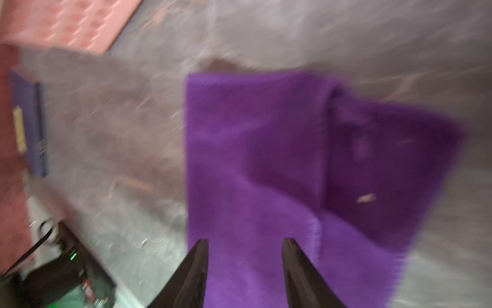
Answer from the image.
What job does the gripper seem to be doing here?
Folding or spreading out a cloth
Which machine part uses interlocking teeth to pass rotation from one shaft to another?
A gear
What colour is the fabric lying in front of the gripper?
The fabric is purple.
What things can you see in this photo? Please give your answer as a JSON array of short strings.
["purple cloth", "grey surface", "two dark gripper fingertips", "pinkish-red object with small holes or dots", "dark blue object", "black object with a cable"]
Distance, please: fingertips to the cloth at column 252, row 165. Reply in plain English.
approx 0.060m
